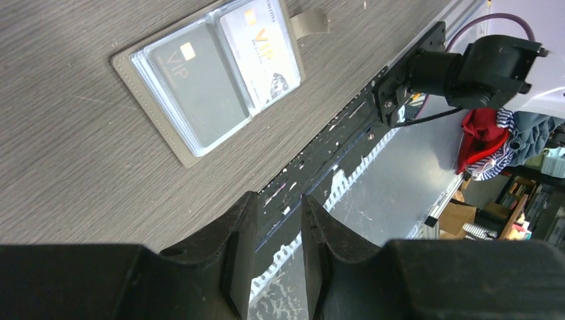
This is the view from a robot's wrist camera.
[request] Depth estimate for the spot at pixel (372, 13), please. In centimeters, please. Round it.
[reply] 36
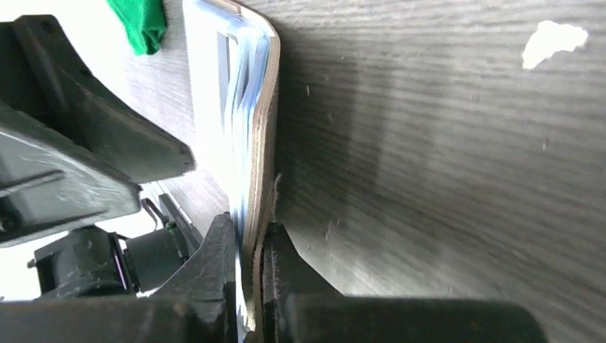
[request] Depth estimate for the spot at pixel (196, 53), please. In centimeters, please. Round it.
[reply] 23
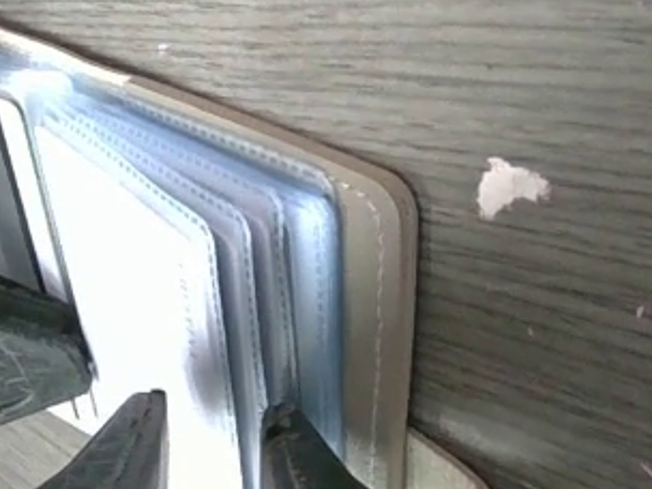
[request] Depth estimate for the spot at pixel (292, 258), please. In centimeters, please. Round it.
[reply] 13
